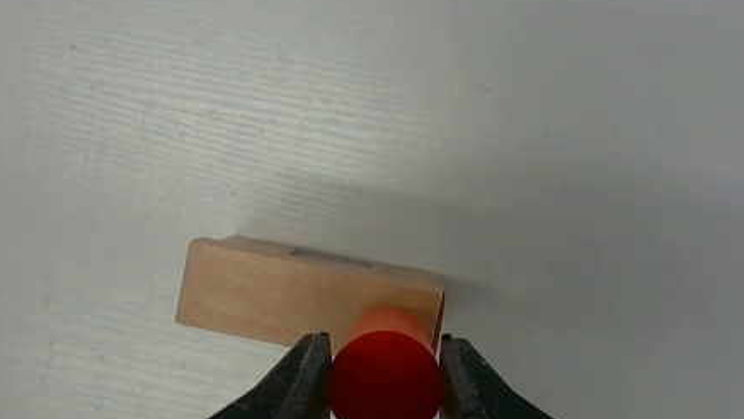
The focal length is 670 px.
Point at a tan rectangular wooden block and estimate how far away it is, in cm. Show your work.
Position in the image: (274, 293)
Endpoints: (184, 276), (440, 324)
Span in the image = sqrt((440 - 184)**2 + (324 - 276)**2) = 260 px
Real span ~ 7.5 cm
Distance from the camera = focal length * real span / span in the image = 670 * 7.5 / 260 = 19.3 cm
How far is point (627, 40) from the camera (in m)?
0.24
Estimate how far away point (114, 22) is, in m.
0.24
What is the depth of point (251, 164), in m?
0.25
